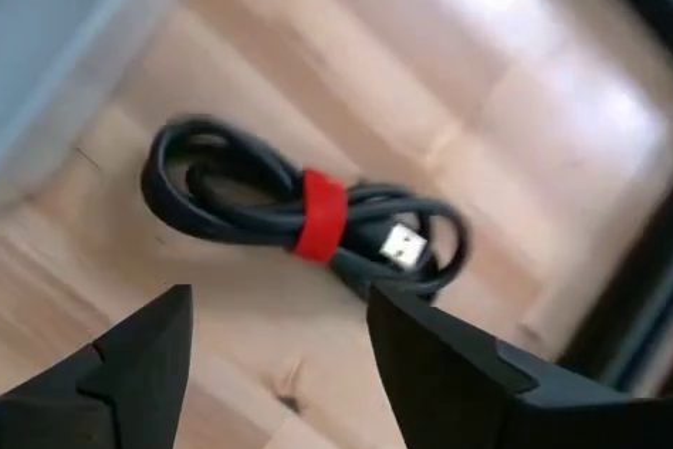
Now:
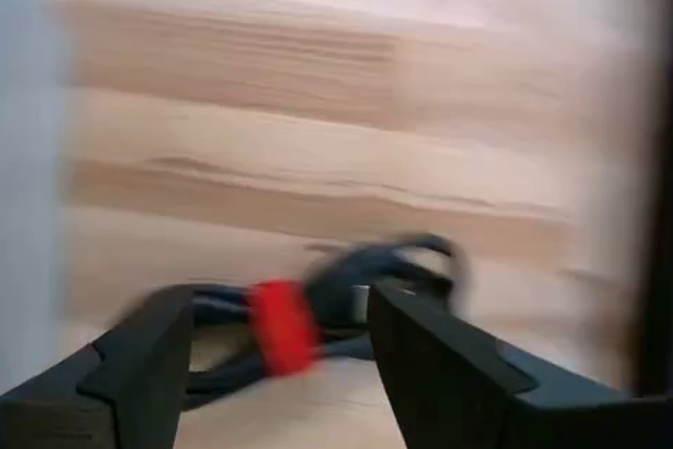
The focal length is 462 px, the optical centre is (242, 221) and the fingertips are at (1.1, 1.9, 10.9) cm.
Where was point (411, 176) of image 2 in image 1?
[456, 169]
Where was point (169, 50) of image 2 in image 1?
out of view
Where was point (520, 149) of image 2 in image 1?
[539, 206]
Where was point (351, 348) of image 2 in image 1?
[360, 271]
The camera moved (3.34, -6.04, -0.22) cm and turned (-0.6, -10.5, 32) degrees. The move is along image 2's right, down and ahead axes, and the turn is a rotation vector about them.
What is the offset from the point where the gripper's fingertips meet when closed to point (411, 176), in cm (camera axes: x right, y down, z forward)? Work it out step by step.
In image 1: (456, 169)
Lens distortion: small
Without the rotation = (456, 169) rotated by (0.6, 10.5, -32) degrees = (495, 18)
Disparity in y = 18 − 176 = -158 px
Pixels from centre = 18 − 221 = -203 px
Depth = (focal length × move down − pixels from centre × move ahead) ÷ disparity = (462 × (-6.04) − (-203) × (-0.22)) ÷ (-158) = (-2790.48 − 44.66) ÷ (-158) = -2835.14 ÷ (-158) = 17.9 cm
Right of the camera = (x − centre x) × depth ÷ focal length = (411 − 242) × 17.9 ÷ 462 = 6.5 cm
Down from the camera = (y − centre y) × depth ÷ focal length = (176 − 221) × 17.9 ÷ 462 = -1.7 cm
Offset = (right, down, depth) − fingertips = (6.5, -1.7, 17.9) − (1.1, 1.9, 10.9) = (5.4, -3.6, 7.0) cm
Is that point where the fingertips would close? no
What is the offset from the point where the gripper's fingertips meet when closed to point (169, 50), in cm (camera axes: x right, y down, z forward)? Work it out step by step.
In image 1: out of view, so can't triangulate
Estimated depth ≈ 17.7 cm
Right of the camera = (x − centre x) × depth ÷ focal length = (169 − 242) × 17.7 ÷ 462 = -2.8 cm
Down from the camera = (y − centre y) × depth ÷ focal length = (50 − 221) × 17.7 ÷ 462 = -6.6 cm
Offset = (right, down, depth) − fingertips = (-2.8, -6.6, 17.7) − (1.1, 1.9, 10.9) = (-3.9, -8.5, 6.8) cm
Is that point where the fingertips would close? no
